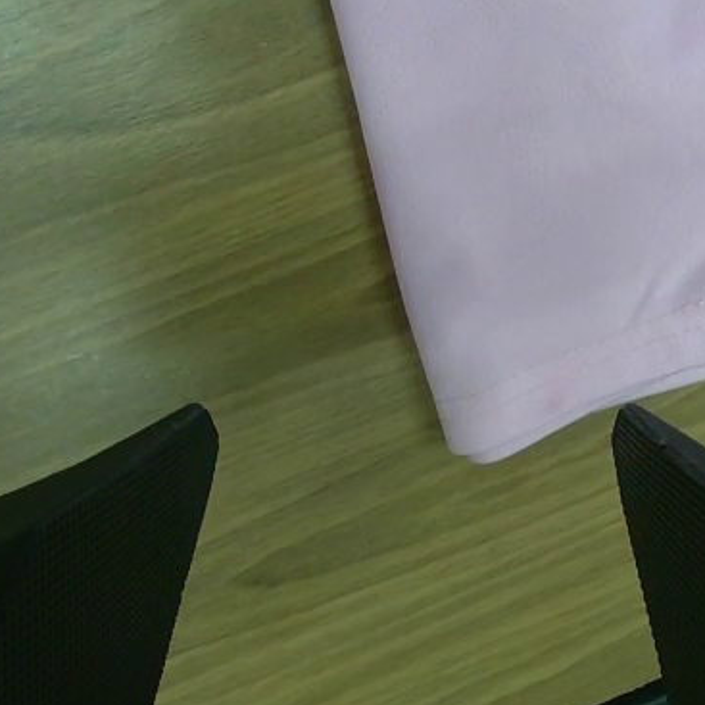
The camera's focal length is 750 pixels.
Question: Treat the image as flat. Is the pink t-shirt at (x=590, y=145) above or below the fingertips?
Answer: The pink t-shirt at (x=590, y=145) appears above the fingertips in the image.

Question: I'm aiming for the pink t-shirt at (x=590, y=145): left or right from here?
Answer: For the pink t-shirt at (x=590, y=145), it's right.

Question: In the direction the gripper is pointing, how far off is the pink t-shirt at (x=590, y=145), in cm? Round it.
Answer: The pink t-shirt at (x=590, y=145) is 7 cm ahead.

